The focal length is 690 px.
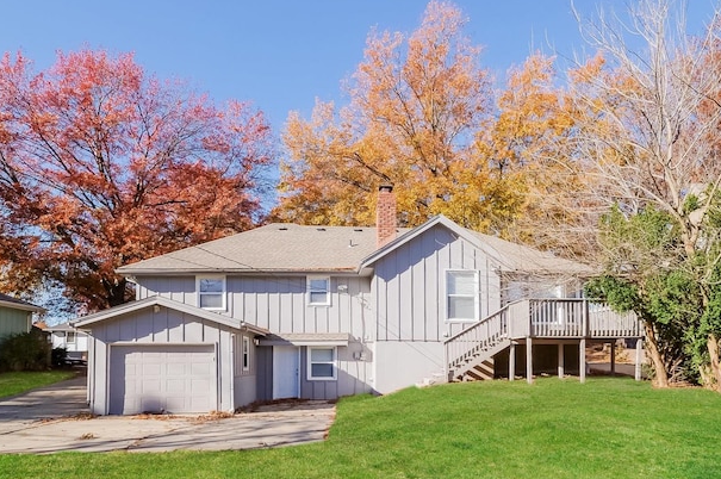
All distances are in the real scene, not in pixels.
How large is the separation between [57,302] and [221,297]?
46.9 feet

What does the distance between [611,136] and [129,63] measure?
70.7 ft

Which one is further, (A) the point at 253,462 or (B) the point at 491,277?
(B) the point at 491,277

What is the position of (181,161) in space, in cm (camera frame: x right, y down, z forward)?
(-809, -353, 3121)

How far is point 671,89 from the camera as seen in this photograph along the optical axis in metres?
16.7

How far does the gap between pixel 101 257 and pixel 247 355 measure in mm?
11411

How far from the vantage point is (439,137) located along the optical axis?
31.9 metres

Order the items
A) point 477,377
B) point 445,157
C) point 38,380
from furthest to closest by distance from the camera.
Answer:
point 445,157 → point 38,380 → point 477,377

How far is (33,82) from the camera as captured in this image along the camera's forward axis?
29.3m

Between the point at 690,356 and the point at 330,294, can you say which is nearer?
the point at 690,356

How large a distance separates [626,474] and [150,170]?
24895mm

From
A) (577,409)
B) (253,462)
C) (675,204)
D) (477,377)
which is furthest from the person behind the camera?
(477,377)

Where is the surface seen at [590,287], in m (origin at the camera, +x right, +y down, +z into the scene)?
(5.94, 1.25, 17.71)

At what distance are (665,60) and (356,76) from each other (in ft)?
64.2

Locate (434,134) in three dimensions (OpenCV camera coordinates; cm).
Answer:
(344, -491, 3201)

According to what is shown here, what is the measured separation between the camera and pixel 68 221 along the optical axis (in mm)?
27485

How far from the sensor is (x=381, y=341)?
20990 mm

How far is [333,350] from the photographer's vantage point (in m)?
21.6

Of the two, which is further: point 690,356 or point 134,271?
point 134,271

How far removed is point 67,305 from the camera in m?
32.3

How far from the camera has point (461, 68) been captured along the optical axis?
1273 inches

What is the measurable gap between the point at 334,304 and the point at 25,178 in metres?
15.6

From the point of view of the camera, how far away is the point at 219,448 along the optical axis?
12.3 meters
